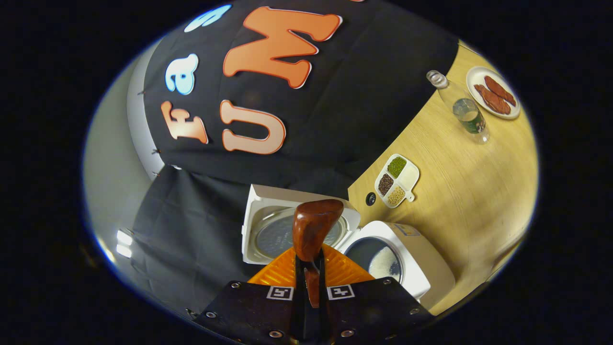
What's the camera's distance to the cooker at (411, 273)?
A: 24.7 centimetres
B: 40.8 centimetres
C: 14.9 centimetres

C: 14.9 centimetres

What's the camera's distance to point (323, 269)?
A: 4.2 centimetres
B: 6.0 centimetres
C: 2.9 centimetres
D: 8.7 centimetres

D: 8.7 centimetres

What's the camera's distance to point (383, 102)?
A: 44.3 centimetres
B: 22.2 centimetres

A: 44.3 centimetres

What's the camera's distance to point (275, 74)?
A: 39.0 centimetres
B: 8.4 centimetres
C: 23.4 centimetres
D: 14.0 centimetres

A: 39.0 centimetres

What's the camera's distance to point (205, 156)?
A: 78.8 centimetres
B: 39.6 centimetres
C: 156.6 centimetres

A: 78.8 centimetres

